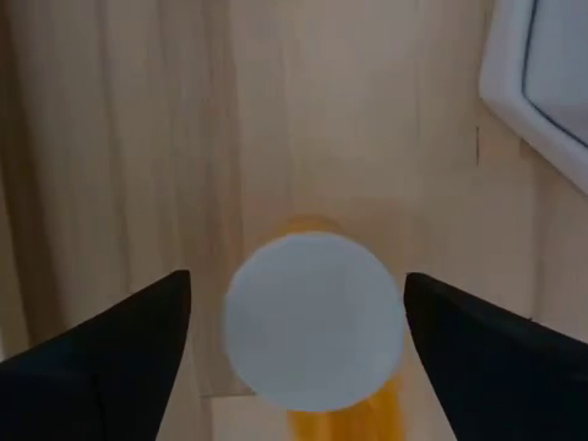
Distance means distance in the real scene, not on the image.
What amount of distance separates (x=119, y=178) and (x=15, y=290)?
5.5cm

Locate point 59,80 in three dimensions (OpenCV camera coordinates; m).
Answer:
(-0.092, -0.055, 0.149)

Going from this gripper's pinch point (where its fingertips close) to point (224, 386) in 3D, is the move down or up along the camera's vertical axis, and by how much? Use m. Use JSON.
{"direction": "down", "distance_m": 0.051}

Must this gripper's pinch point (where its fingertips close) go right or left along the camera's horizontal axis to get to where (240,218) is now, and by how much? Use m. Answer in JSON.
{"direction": "left", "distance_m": 0.025}

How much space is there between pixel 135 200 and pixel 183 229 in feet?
0.074

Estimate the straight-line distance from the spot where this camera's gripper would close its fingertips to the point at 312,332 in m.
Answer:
0.016

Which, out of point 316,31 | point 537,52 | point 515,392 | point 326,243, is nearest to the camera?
point 515,392

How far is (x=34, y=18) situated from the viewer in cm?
14.6

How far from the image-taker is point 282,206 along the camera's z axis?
158 mm

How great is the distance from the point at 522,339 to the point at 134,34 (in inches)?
6.18

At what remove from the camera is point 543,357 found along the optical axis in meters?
0.065

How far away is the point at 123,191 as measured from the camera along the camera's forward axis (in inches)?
6.14

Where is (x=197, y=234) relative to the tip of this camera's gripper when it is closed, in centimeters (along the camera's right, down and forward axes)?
(-4.2, -1.4, 4.9)

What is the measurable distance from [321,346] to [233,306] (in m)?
0.023

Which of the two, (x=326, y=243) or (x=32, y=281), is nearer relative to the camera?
(x=326, y=243)

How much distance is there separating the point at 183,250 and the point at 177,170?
0.106 feet

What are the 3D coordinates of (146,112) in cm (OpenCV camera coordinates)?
(-5.8, -4.2, 15.2)

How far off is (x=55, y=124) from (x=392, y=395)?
0.177 meters

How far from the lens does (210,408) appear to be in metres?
0.169

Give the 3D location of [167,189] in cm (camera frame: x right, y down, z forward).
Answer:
(-5.1, -1.3, 15.6)

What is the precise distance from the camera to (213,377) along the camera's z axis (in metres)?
0.167

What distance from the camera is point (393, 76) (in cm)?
15.3

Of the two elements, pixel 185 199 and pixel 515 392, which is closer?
pixel 515 392

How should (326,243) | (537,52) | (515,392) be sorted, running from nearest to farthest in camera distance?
(515,392) → (326,243) → (537,52)

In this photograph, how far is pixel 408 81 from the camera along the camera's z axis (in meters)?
0.153

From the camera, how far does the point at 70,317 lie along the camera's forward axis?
0.162m

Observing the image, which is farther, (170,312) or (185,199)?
(185,199)
